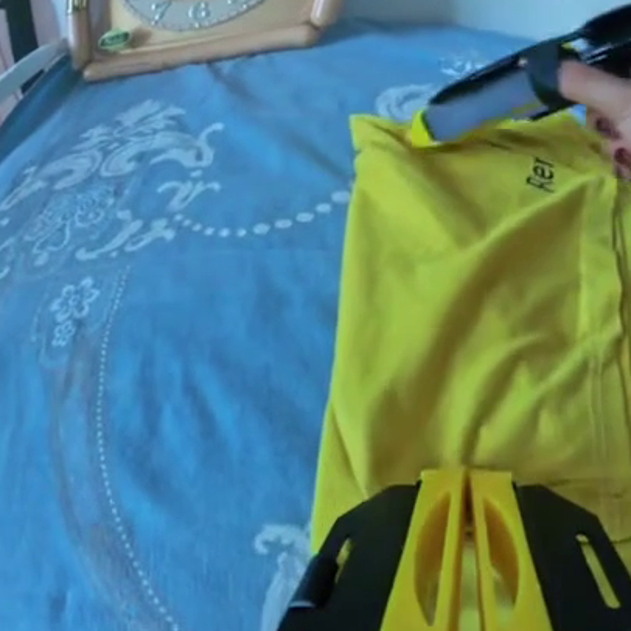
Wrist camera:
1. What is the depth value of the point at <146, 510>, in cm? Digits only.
22.0
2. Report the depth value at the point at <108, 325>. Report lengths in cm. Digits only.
31.7
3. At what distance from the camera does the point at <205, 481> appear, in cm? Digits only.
22.6
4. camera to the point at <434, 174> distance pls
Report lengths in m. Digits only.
0.344
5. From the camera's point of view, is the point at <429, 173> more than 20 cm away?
yes
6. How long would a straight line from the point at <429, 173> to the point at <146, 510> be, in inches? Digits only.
11.8
